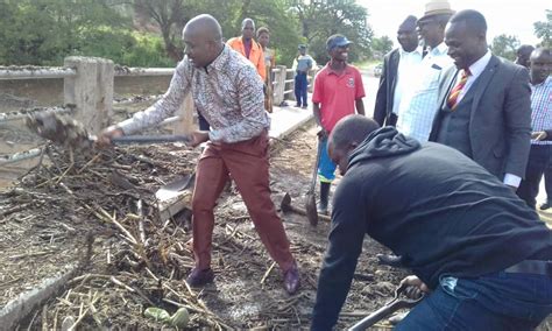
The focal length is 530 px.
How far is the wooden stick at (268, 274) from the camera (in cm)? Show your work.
Edges: (275, 262), (260, 283)
Actual size: about 18.5 cm
Size in pixels = sqrt((275 - 260)^2 + (283 - 262)^2) = 26 px
Depth = focal length * actual size / size in pixels = 530 * 18.5 / 26 = 377.1 cm
